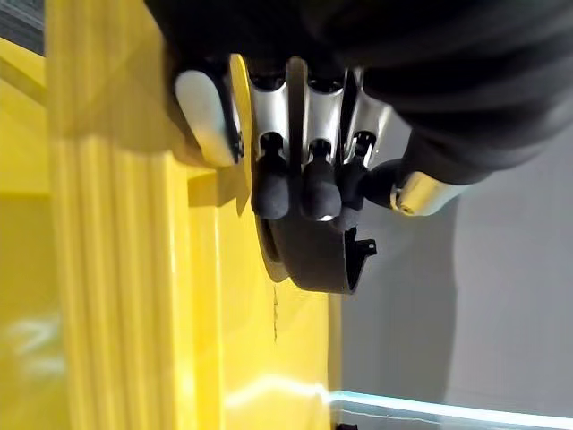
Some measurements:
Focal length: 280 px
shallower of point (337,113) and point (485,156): Point (485,156).
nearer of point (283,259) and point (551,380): Point (283,259).
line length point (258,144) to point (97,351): 0.086 meters.
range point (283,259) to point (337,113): 0.093 meters.
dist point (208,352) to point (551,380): 0.844 meters.
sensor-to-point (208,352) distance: 0.106 meters.
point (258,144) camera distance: 0.104 meters.
